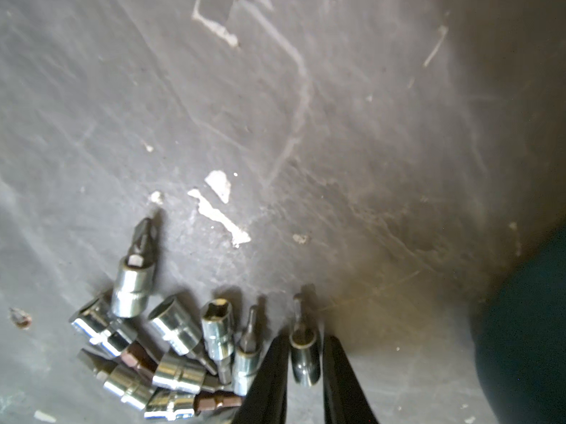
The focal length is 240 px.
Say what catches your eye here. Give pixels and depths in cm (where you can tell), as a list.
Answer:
- storage box (563, 332)
- counter (285, 108): 7.1 cm

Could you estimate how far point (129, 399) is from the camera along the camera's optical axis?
0.11m

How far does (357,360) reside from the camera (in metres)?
0.10

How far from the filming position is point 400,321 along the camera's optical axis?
3.54 inches

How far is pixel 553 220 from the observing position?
0.231 feet

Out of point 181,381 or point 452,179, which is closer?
point 452,179

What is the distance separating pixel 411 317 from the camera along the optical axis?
3.49 inches

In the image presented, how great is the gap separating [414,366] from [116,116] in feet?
0.45

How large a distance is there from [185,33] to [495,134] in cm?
9.1

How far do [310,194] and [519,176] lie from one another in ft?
0.21

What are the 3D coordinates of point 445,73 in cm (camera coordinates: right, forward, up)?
(4.4, 6.3, 3.5)

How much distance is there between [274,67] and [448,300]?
0.09 metres

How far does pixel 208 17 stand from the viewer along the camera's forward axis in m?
0.07

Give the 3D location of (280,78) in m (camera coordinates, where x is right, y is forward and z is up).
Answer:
(0.000, 0.068, 0.035)

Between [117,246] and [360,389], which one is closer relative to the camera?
[360,389]

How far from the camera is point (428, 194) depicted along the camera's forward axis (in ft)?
0.24

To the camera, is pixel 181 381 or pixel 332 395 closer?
pixel 332 395

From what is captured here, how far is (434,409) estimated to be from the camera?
0.10 m
